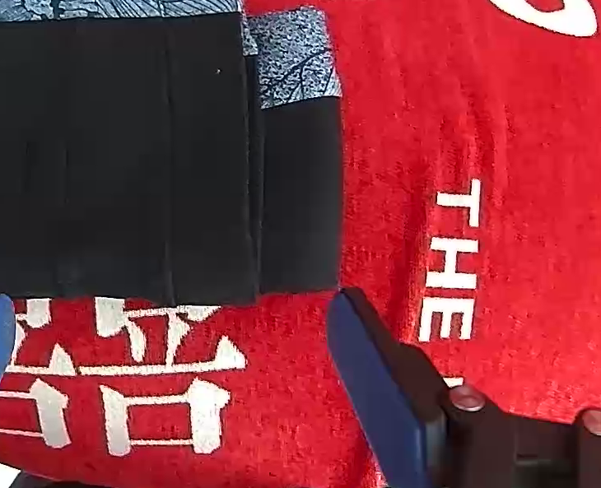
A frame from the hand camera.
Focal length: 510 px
The camera depth at the surface at x=106, y=408 is 312 mm.
From where the picture was taken, the surface at x=547, y=126 is about 345 mm away.
From the lens, the surface at x=260, y=397 is about 320 mm away.
The picture puts the surface at x=139, y=288 at a depth of 240 mm.
